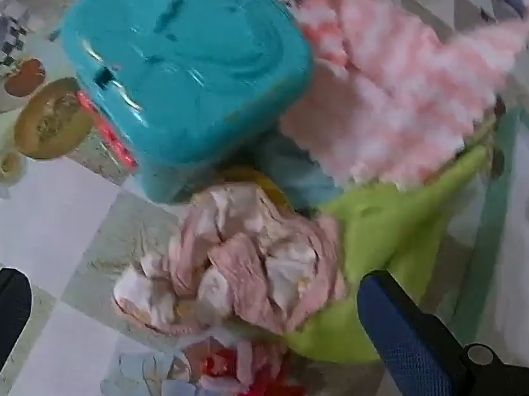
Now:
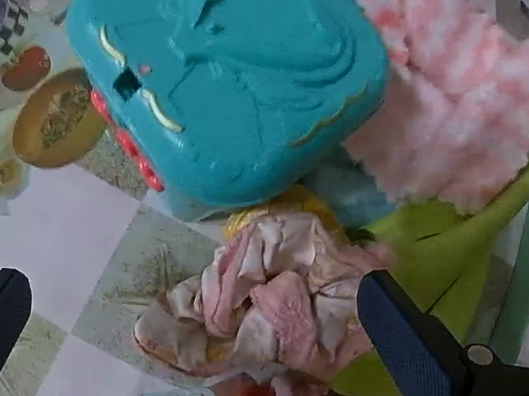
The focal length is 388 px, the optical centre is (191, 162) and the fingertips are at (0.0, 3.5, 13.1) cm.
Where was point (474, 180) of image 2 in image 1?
[412, 161]
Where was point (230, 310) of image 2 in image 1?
[191, 268]
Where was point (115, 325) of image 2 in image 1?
[98, 292]
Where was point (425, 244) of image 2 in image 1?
[369, 218]
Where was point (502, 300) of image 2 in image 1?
[462, 279]
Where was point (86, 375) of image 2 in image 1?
[73, 338]
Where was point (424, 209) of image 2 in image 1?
[369, 190]
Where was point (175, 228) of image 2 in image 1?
[150, 209]
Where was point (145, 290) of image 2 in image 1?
[123, 261]
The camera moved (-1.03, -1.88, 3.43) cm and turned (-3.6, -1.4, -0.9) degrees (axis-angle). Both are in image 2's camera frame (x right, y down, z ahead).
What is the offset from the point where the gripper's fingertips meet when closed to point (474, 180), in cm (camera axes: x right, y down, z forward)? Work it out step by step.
Match in image 1: (412, 161)
Lens distortion: too large to triangulate
Depth: about 17.7 cm
Right of the camera: about 16.1 cm
Down from the camera: about 1.0 cm
Offset = (right, down, depth) - fingertips = (16.1, 1.0, 17.7) - (0.0, 3.5, 13.1) = (16.1, -2.5, 4.6) cm
Between the fingers? no
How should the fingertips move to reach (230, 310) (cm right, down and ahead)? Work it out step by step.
Match in image 1: (191, 268)
Lens distortion: small
Corrected for the turn = (191, 268) rotated by (3.6, 1.4, 0.9) degrees = (199, 242)
Shift in y = 242 - 310 = -68 px
Pixels from centre = 242 - 162 = 80 px
Depth = (focal length * move down - pixels from centre * move ahead) / shift = (388 * (-1.88) - 80 * 3.43) / (-68) = (-729.44 - 274.4) / (-68) = -1003.84 / (-68) = 14.8 cm
Right of the camera: about 1.5 cm
Down from the camera: about 5.9 cm
Offset = (right, down, depth) - fingertips = (1.5, 5.9, 14.8) - (0.0, 3.5, 13.1) = (1.5, 2.4, 1.7) cm
Between the fingers? no
